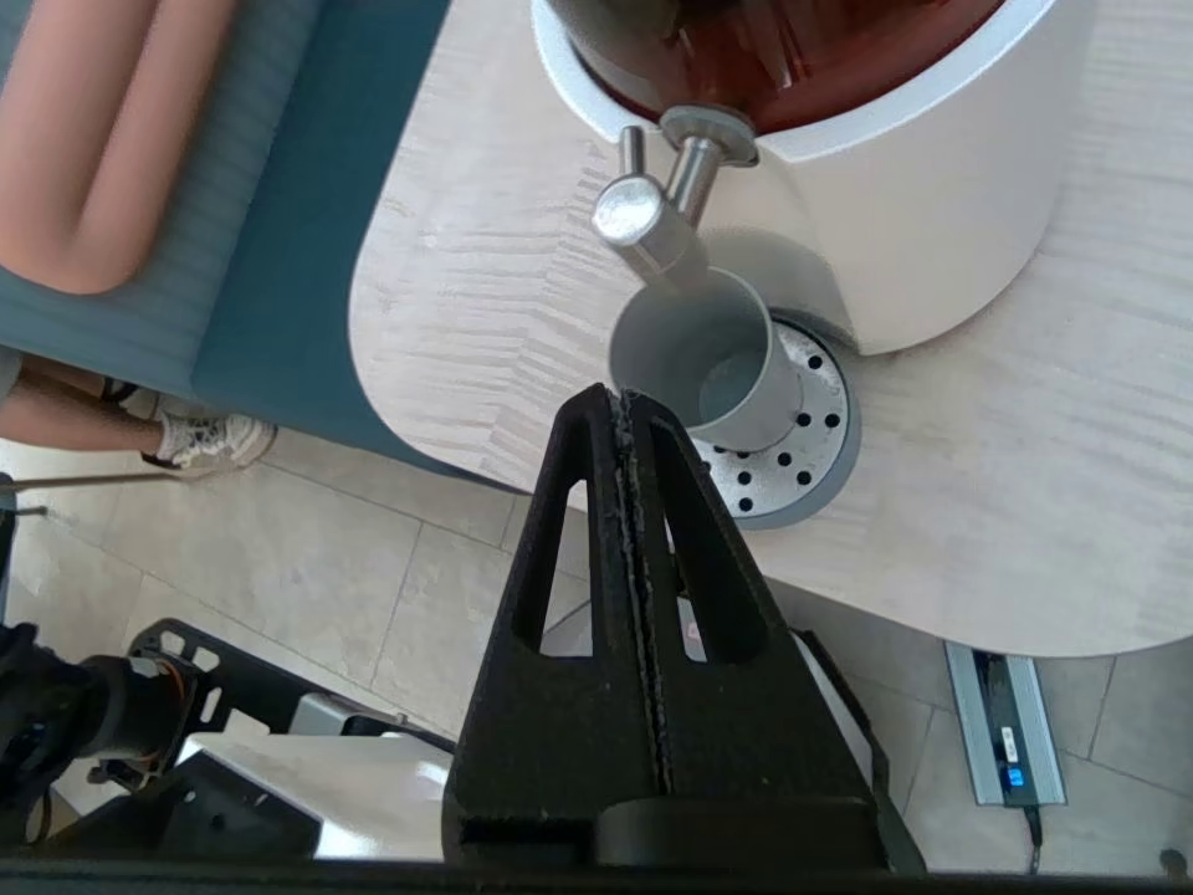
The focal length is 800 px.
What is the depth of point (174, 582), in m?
1.818
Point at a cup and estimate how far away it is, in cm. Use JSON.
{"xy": [694, 339], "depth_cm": 40.9}
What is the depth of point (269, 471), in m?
1.734
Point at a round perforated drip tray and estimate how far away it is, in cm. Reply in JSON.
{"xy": [777, 482], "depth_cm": 43.5}
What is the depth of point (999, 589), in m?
0.418
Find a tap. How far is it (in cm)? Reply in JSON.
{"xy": [644, 215], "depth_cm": 25.3}
